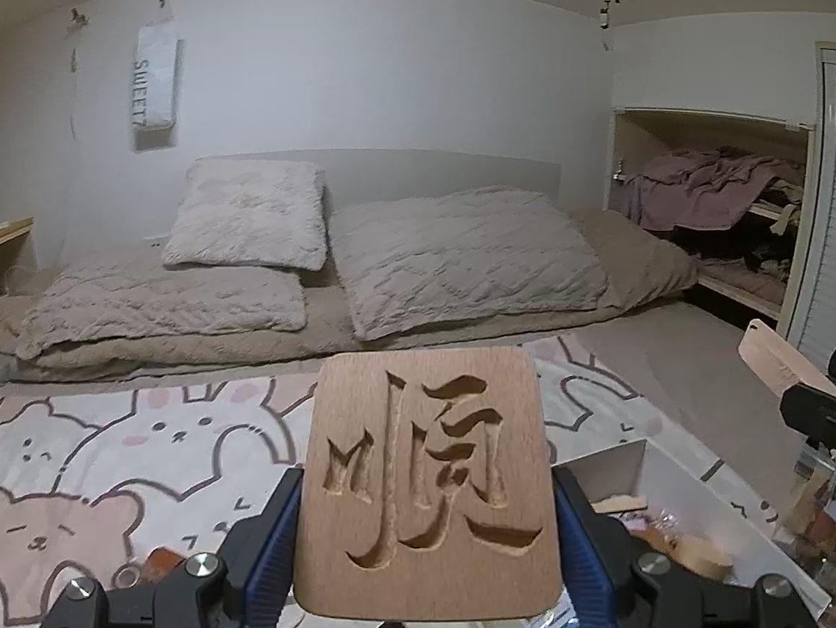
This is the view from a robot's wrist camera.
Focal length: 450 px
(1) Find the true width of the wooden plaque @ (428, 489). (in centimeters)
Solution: 6.1
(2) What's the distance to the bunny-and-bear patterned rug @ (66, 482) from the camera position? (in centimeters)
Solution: 49.3
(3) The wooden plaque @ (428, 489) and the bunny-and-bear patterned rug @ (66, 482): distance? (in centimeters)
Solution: 68.2
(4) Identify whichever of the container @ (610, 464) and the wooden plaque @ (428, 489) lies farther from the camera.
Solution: container
